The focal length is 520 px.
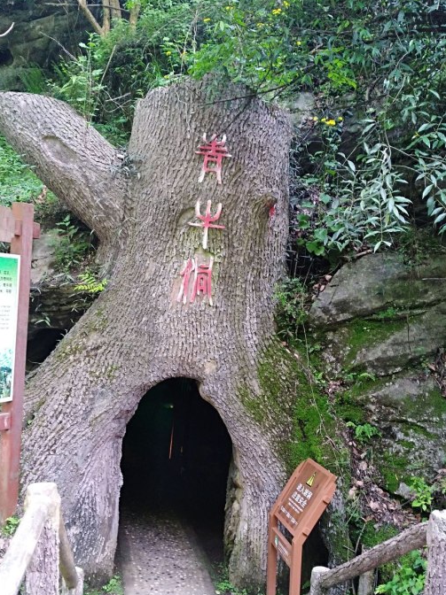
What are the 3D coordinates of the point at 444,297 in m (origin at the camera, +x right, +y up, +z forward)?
(2.34, -0.02, 5.67)

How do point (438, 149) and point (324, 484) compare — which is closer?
point (324, 484)

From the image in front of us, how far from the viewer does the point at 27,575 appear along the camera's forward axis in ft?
6.60

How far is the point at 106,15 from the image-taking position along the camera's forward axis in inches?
368

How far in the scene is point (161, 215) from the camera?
17.6ft

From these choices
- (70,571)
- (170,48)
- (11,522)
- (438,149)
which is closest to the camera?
(70,571)

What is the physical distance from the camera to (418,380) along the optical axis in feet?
17.6

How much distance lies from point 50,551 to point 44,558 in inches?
1.7

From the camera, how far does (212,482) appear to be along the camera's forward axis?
8.33 metres

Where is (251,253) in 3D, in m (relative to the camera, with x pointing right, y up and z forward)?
(0.29, 0.45, 5.50)

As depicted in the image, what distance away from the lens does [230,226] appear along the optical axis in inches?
212

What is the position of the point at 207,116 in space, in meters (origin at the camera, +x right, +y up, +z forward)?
(-0.16, 1.82, 5.41)

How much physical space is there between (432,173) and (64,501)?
14.0ft

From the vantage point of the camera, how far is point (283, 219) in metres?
5.88

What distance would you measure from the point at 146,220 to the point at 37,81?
523 cm

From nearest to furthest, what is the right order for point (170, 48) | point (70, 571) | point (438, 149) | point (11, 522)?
point (70, 571) < point (11, 522) < point (438, 149) < point (170, 48)

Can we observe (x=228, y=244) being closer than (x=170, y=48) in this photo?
Yes

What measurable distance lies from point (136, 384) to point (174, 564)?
2.09 m

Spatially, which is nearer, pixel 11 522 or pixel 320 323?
pixel 11 522

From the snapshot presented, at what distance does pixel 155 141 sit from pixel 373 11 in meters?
2.30

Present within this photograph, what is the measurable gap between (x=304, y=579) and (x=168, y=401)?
4.95m

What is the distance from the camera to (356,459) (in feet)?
16.6

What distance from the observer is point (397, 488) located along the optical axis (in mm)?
4809
